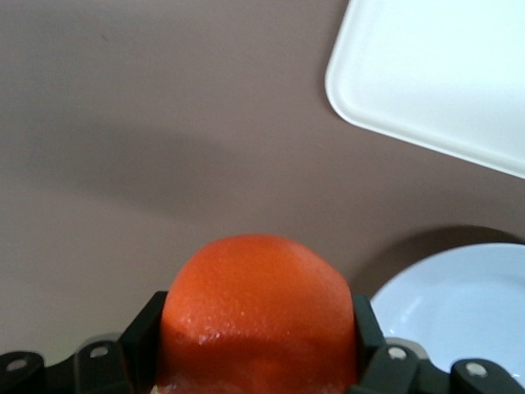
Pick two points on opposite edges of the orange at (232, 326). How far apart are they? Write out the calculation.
Physical span ≈ 6.1 cm
Endpoints: (161, 326), (353, 326)
Span in the image = 353 - 161 = 192 px
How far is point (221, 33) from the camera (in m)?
0.306
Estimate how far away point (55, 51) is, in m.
0.323
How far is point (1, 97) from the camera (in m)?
0.341
